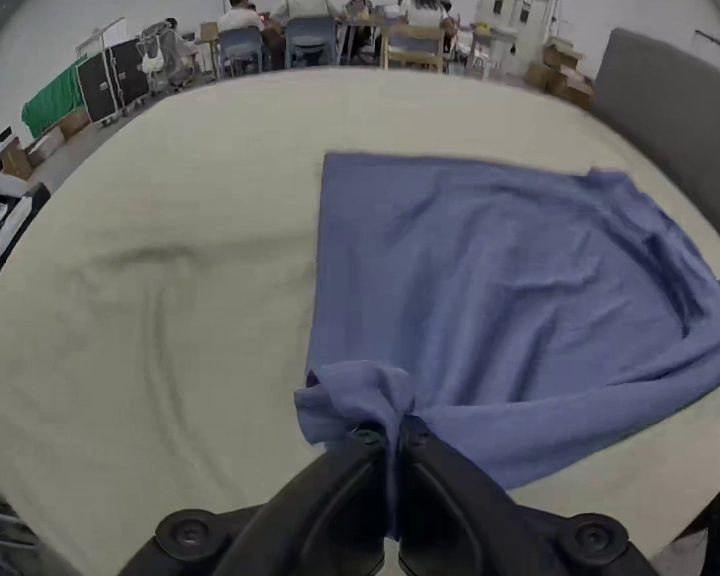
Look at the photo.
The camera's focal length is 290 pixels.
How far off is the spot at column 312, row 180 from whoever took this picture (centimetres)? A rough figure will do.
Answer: Maybe 37cm.
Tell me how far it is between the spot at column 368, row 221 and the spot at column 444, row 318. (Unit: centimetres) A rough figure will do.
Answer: My estimate is 14cm.
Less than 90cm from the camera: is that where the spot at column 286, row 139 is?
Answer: yep
